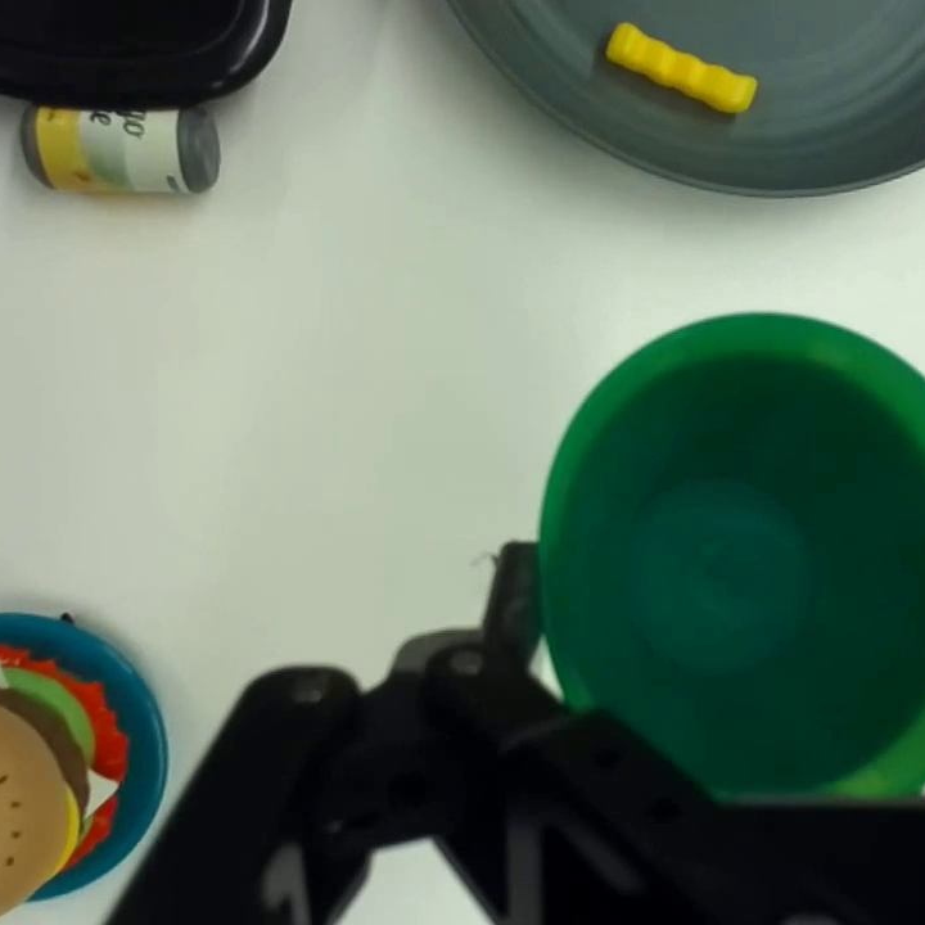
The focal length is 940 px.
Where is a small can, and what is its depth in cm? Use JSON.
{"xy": [121, 149], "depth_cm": 29.2}
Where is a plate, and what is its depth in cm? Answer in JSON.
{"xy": [852, 122], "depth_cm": 33.8}
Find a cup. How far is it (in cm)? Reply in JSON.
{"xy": [762, 554], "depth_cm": 18.6}
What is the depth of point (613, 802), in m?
0.087
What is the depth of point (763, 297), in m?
0.348
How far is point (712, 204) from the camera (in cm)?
34.1
